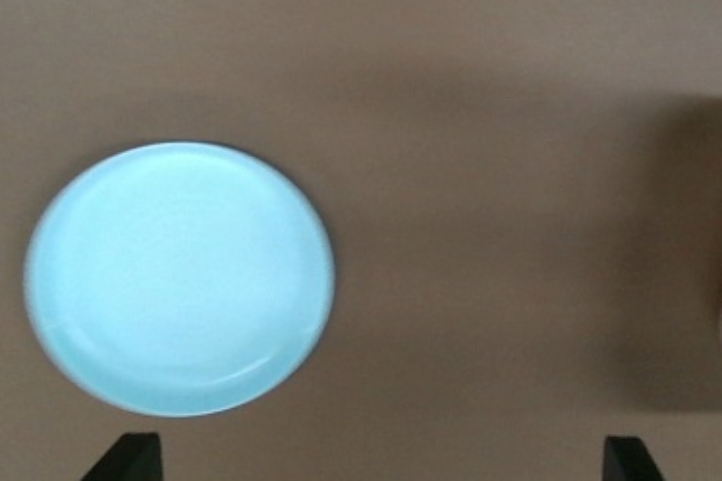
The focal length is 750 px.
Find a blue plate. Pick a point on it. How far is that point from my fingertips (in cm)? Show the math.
Where the fingertips would meet: at (382, 478), depth ≈ 16.4 cm
Blue plate: at (180, 263), depth ≈ 49.0 cm
Ahead = object depth - fingertip depth = 49.0 - 16.4 = 32.6 cm
Right of the fingertips ≈ -15.3 cm
Down from the fingertips ≈ -1.8 cm
Straight-line distance = √(ahead² + right² + down²) = √(32.6² + (-15.3)² + (-1.8)²) = 36.1 cm
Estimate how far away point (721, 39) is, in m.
0.548
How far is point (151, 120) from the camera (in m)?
0.471
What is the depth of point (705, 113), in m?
0.558
